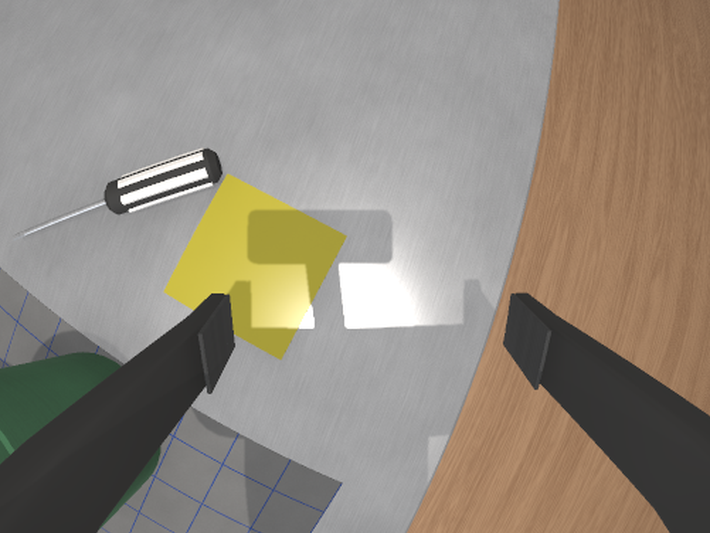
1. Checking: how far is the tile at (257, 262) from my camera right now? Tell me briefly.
The camera is 7.3 inches from the tile at (257, 262).
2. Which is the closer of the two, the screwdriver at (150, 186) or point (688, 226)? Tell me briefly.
The screwdriver at (150, 186), I think.
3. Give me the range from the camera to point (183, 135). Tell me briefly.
7.4 inches.
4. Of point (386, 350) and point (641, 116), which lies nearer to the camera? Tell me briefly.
Point (386, 350) is closest.
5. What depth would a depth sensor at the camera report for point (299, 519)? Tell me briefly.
That's 7.1 inches.
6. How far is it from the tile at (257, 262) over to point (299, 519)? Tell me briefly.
About 5.1 inches.
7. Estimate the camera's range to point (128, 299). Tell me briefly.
Looks like 7.1 inches.
